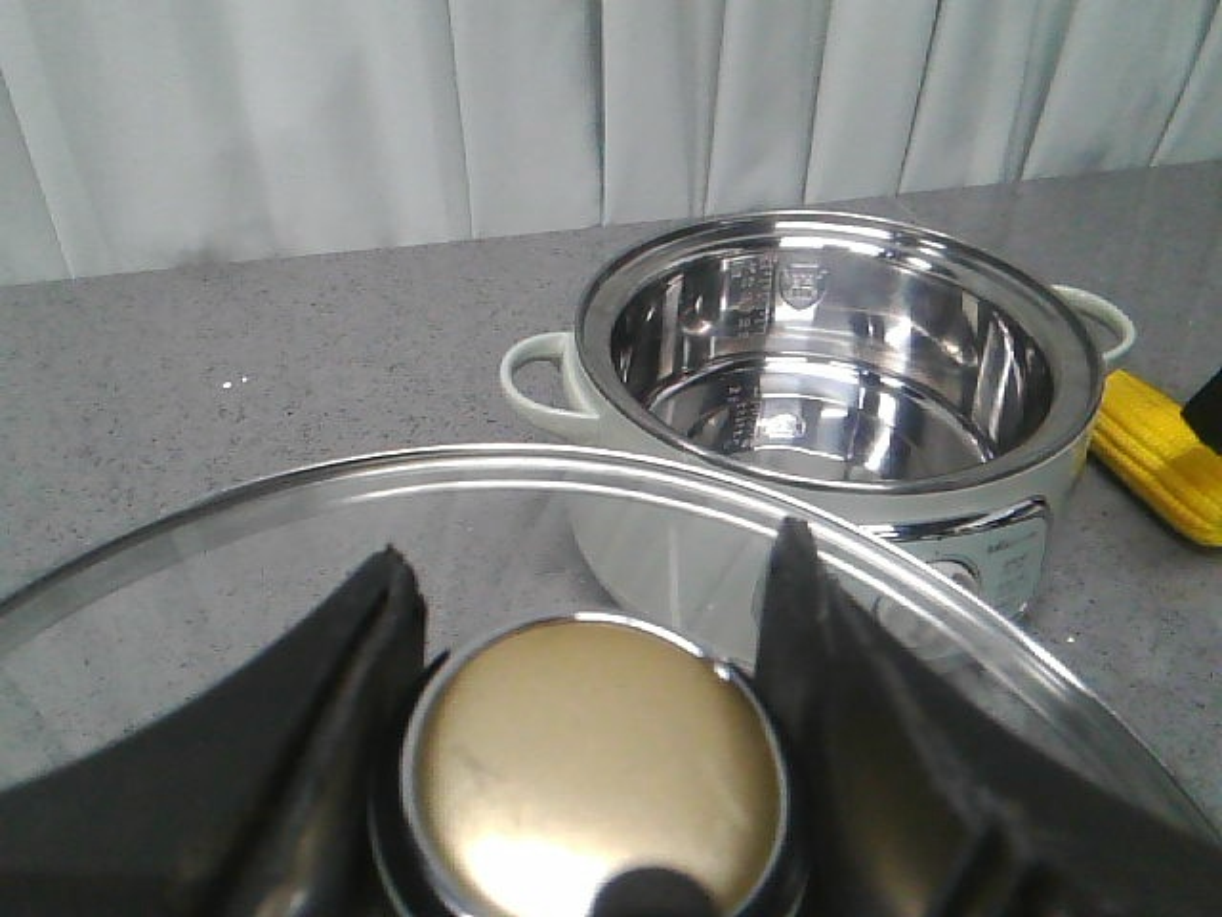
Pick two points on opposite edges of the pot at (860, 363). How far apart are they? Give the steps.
True span ≈ 23.0 cm
Opposite edges: (602, 275), (1079, 466)
Span in the image = √((1079 − 602)² + (466 − 275)²) = 514 px
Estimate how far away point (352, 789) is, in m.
0.088
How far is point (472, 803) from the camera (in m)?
0.089
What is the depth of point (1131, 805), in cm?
7.2
